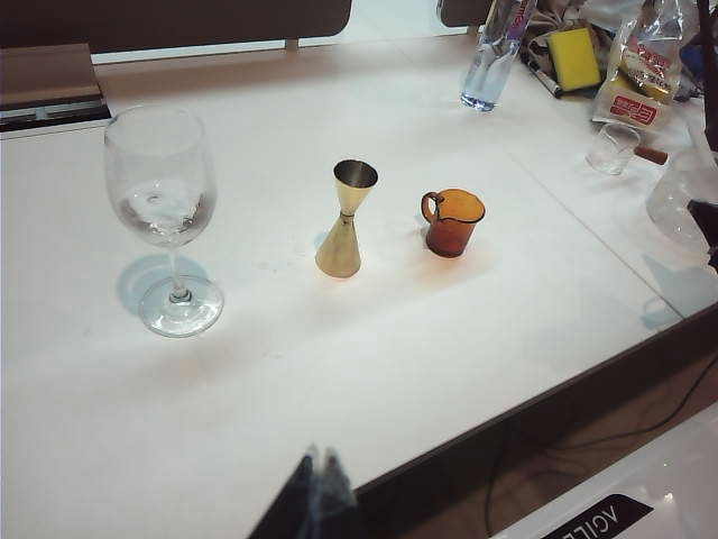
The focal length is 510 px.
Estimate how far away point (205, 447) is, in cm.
41.7
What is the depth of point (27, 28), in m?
0.657
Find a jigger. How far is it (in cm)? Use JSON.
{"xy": [338, 258], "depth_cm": 55.2}
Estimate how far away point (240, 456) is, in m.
0.417
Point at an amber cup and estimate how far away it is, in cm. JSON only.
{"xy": [454, 218], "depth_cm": 56.9}
